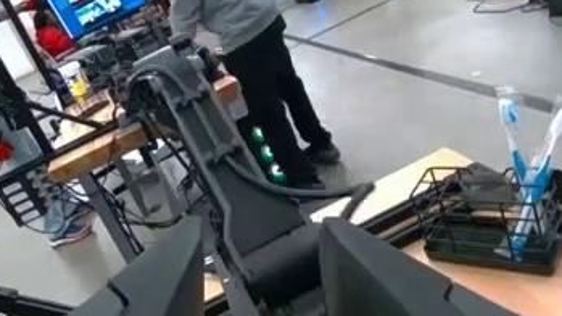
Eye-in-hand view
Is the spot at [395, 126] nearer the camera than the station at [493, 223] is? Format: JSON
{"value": false}
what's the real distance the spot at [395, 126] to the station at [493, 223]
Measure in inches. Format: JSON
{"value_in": 93.1}
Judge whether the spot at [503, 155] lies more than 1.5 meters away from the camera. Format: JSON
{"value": true}
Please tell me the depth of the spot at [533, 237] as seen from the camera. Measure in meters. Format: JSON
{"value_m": 0.657}
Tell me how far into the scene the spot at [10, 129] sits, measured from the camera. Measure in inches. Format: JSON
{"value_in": 76.1}
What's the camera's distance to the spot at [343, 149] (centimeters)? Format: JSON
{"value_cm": 301.9}
